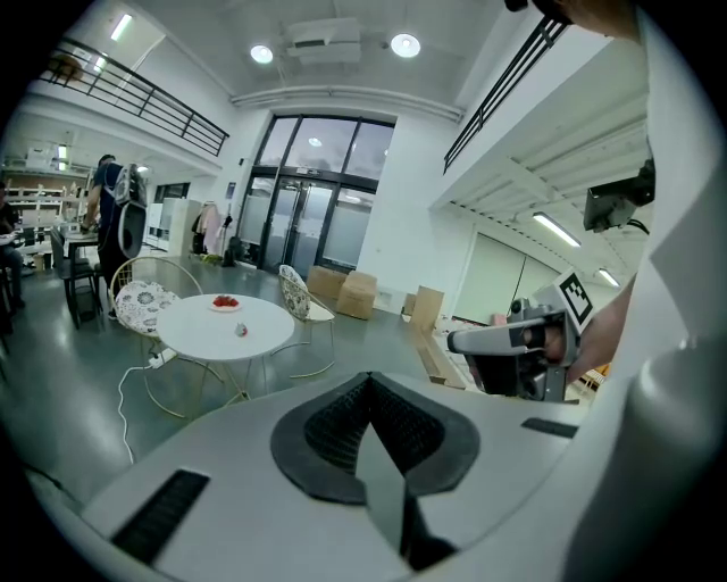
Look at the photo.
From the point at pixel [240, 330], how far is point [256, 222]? 4.63 m
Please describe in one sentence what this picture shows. A wide-angle view of a spacious, high-ceilinged indoor area shows a round white table with a plate of red items, patterned chairs, cardboard boxes, and people in the background, with gripper jaws in the foreground.
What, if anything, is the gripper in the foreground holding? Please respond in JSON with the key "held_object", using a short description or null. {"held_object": "a knife-like object with a flat pale blade and a black handle"}
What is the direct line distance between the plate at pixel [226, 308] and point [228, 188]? 5.08 m
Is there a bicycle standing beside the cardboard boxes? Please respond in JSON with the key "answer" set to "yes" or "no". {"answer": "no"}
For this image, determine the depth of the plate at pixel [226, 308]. 0.56 m
